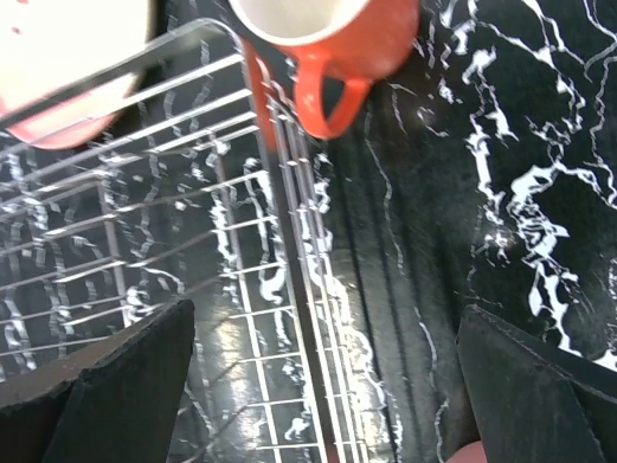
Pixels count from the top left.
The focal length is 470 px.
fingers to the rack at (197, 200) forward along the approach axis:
18.0 cm.
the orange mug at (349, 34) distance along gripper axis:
12.5 cm.
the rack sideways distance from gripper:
Left by 9.7 cm.
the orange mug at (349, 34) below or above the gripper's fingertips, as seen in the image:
Above.
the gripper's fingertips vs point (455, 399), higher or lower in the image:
Higher.
